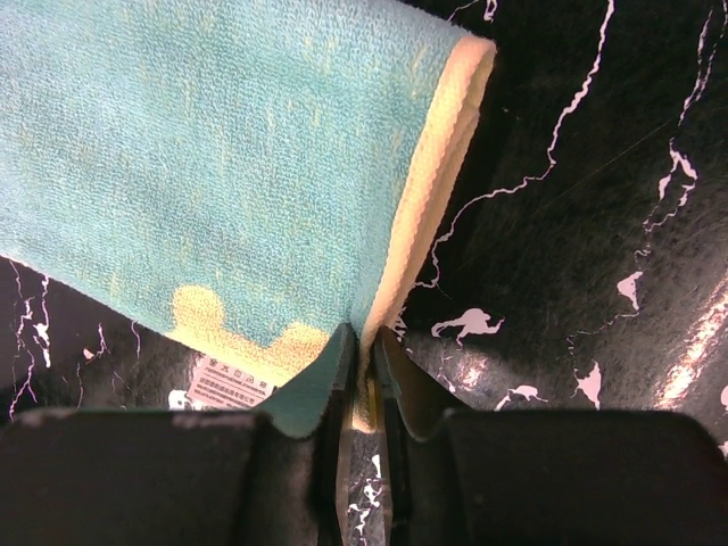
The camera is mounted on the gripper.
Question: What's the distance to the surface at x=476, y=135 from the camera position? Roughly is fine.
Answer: 13 cm

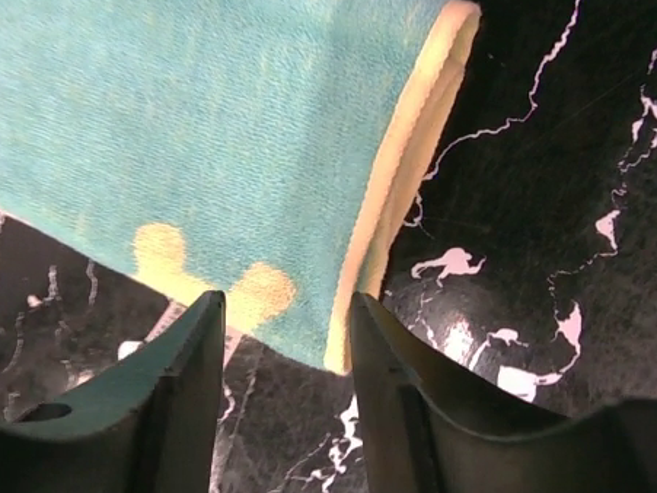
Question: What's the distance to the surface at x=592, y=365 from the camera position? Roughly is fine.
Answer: 19 cm

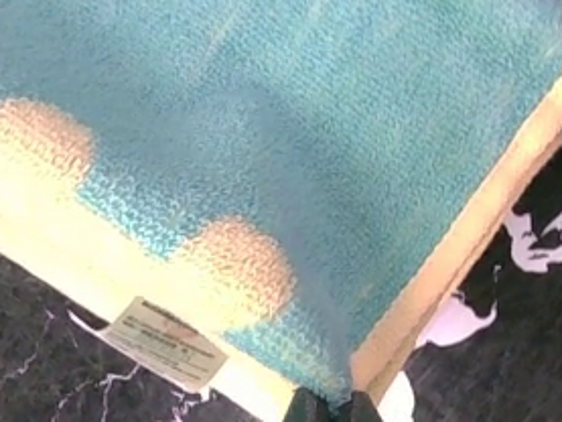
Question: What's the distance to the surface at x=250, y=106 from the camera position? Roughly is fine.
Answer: 17 cm

